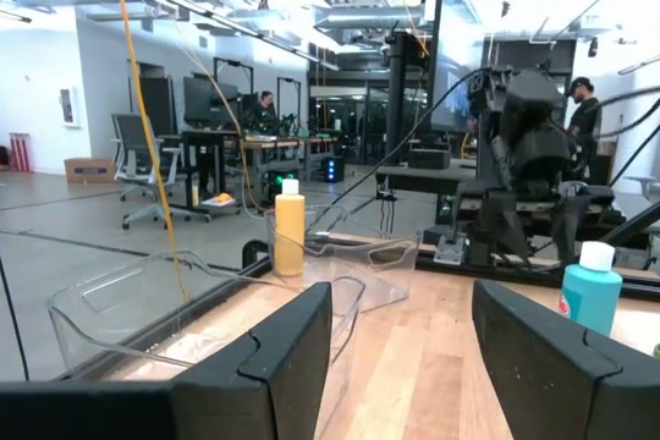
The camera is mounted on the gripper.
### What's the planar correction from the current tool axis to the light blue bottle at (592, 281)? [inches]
In the tool frame, pointing the fingers straight at the light blue bottle at (592, 281) calls for a shift of 8.0in right and 4.8in down.

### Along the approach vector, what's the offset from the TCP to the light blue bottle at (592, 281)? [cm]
Along the tool axis, the light blue bottle at (592, 281) sits beyond the tool tip by 23.3cm.

